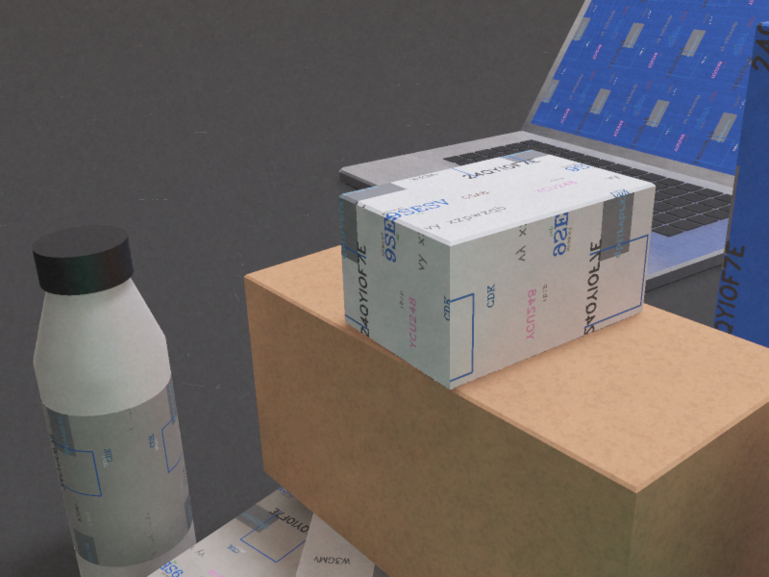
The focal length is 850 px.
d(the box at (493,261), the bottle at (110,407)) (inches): 5.6
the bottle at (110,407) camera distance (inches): 11.1
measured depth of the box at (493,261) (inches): 8.5
